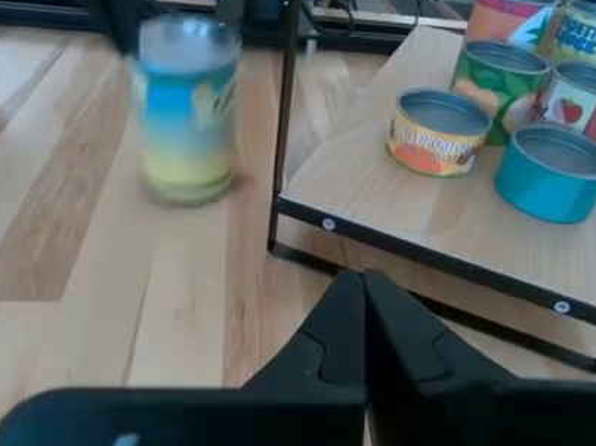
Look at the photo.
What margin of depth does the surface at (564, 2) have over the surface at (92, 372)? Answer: 156 millimetres
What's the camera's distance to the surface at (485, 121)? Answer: 315 millimetres
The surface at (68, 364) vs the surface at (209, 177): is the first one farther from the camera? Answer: no
